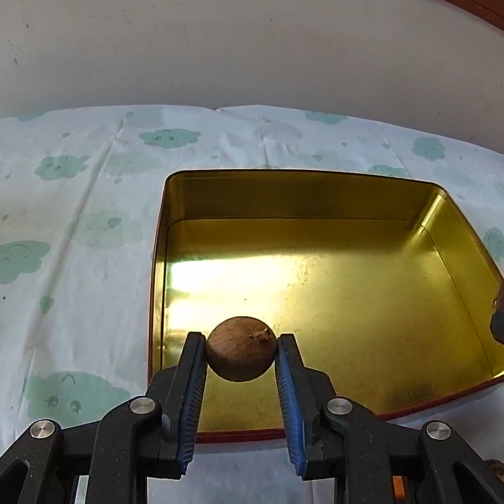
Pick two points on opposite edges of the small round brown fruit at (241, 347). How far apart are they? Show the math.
Real size: about 2.3 cm
Opposite edges: (241, 316), (241, 382)
Size in pixels = 382 - 316 = 66 px
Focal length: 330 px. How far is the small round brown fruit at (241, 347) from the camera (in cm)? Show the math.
Distance from the camera = focal length * real size / size in pixels = 330 * 2.3 / 66 = 11.5 cm
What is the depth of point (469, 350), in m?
0.203
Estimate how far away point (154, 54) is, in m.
0.453
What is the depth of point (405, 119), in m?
0.532
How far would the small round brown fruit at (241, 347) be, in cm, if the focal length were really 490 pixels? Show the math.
Distance from the camera = focal length * real size / size in pixels = 490 * 2.3 / 66 = 17.1 cm
